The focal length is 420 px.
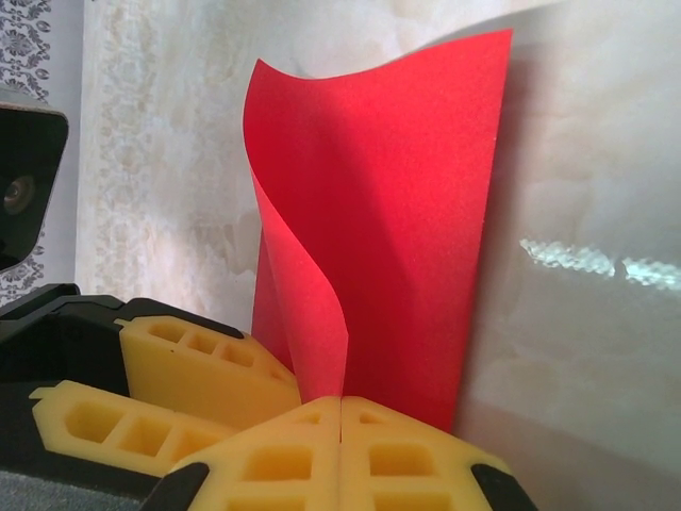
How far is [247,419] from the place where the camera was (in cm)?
11.7

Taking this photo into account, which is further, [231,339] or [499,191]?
[231,339]

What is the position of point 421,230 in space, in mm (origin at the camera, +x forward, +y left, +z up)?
(90, -17, 6)

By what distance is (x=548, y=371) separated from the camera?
74 mm

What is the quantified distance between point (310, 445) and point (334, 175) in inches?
2.60

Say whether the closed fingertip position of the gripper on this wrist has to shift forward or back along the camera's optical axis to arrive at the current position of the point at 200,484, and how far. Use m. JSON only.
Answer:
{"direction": "back", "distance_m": 0.035}

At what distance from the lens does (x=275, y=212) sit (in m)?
0.120

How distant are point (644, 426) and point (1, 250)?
128 millimetres

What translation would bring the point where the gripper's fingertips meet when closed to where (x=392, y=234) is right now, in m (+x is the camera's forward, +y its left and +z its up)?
(0.002, -0.011, 0.041)

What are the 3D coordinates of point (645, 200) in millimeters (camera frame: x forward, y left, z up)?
(63, -46, 9)

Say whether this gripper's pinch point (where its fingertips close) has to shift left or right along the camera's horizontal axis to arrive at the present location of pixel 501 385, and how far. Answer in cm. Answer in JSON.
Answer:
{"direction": "right", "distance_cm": 3.1}

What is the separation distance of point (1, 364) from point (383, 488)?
0.101 meters

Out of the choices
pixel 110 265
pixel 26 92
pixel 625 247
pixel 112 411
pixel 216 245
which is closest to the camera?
pixel 625 247

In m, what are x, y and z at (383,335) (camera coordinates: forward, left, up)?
(0.097, -0.010, -0.018)

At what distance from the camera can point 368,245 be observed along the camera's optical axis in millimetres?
100

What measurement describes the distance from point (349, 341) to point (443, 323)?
0.081ft

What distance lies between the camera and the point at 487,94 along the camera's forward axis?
3.14 inches

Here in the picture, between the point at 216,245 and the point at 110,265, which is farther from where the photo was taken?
the point at 110,265

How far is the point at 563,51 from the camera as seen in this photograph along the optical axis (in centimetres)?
7.2

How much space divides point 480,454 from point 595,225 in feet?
0.136

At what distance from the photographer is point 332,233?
108 mm

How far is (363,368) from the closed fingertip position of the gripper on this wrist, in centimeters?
1.2

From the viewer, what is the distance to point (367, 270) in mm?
100

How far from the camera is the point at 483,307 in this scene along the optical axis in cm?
8.4

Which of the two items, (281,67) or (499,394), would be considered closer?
(499,394)

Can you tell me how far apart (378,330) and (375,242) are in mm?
21

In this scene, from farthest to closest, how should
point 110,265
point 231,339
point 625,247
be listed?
point 110,265 > point 231,339 > point 625,247
